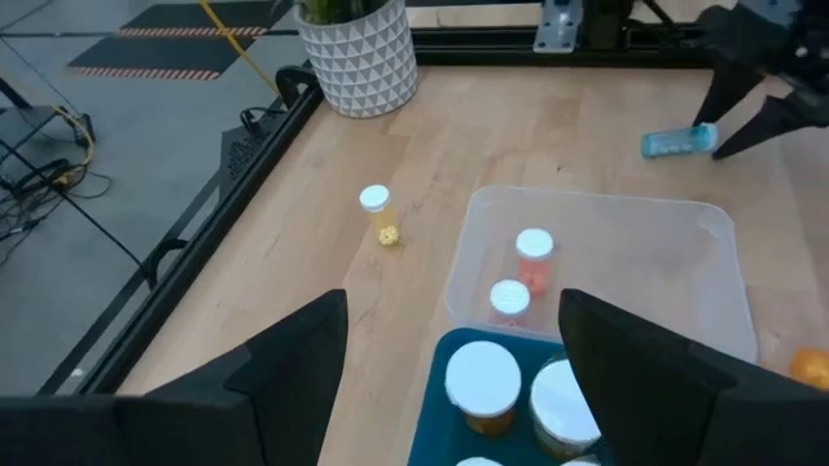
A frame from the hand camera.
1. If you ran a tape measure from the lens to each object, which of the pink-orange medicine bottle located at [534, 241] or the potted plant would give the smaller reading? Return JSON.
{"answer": "the pink-orange medicine bottle"}
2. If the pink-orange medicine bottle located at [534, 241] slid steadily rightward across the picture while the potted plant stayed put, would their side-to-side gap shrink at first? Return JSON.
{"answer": "no"}
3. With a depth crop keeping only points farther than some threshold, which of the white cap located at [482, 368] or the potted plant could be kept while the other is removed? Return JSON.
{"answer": "the potted plant"}
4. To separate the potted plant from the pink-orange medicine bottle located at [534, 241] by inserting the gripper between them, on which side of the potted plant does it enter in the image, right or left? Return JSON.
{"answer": "right"}
